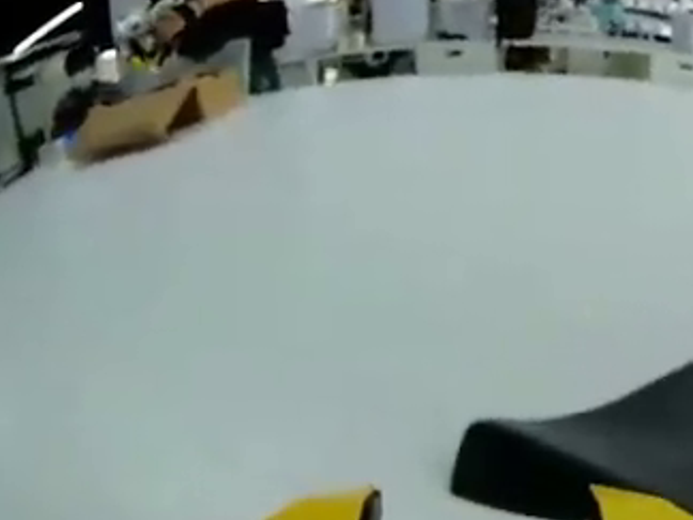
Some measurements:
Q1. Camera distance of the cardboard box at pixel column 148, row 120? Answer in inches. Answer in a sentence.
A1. The distance between the lens and the cardboard box at pixel column 148, row 120 is 30 inches.

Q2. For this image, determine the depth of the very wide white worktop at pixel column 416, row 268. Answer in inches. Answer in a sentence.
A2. From the viewpoint of this photo, the very wide white worktop at pixel column 416, row 268 is 10 inches away.

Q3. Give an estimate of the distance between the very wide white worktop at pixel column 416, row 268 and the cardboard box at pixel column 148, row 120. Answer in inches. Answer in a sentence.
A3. The Euclidean distance from the very wide white worktop at pixel column 416, row 268 to the cardboard box at pixel column 148, row 120 measures 28 inches.

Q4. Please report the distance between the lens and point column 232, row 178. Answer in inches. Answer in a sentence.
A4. The camera's distance to point column 232, row 178 comes out to 20 inches.

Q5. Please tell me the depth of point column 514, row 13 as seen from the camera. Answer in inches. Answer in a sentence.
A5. From the viewpoint of this photo, point column 514, row 13 is 73 inches away.

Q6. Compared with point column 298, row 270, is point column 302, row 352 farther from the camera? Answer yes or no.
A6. No.

